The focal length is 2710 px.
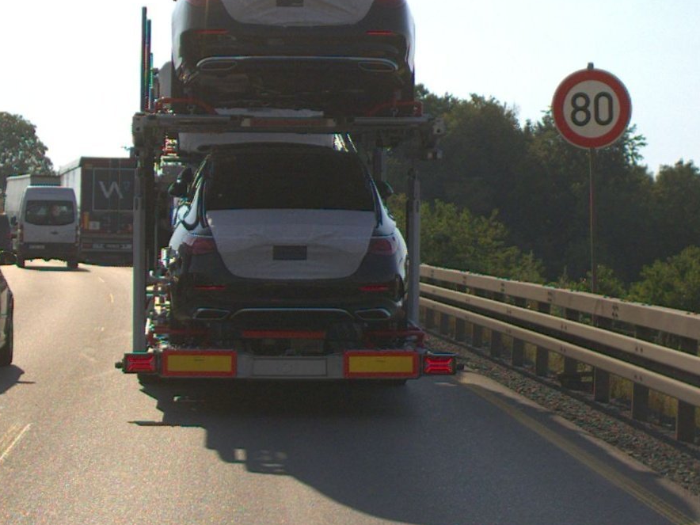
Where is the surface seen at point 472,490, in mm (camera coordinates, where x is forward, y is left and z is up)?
(15363, -691, -1280)

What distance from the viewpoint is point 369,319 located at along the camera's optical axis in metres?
20.2

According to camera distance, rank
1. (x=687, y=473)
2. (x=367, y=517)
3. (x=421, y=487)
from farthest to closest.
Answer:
(x=687, y=473)
(x=421, y=487)
(x=367, y=517)

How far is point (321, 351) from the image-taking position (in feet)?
71.9

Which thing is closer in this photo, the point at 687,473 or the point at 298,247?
the point at 687,473

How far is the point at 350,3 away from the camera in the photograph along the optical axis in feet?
65.5

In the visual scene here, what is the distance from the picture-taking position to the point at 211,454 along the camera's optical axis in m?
17.3

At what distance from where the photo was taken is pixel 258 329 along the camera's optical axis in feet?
72.4

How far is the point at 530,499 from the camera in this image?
14960 millimetres

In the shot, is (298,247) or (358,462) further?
(298,247)

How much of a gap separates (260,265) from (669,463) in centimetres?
406

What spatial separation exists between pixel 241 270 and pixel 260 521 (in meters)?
6.65

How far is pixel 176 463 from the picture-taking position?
16672 millimetres

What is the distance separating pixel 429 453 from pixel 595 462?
1108 mm

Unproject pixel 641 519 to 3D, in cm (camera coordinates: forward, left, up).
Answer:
(1407, -151, -132)

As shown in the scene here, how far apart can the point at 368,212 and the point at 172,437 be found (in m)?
2.73

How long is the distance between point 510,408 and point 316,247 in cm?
253

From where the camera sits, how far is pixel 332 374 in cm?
2023

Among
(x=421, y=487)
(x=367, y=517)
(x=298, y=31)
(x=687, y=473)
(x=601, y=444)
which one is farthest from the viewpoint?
(x=298, y=31)

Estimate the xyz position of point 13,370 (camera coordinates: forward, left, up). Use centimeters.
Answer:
(2603, 322, -103)

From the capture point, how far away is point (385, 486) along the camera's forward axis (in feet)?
51.4

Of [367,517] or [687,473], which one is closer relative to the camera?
[367,517]

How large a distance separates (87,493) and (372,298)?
5.48 metres
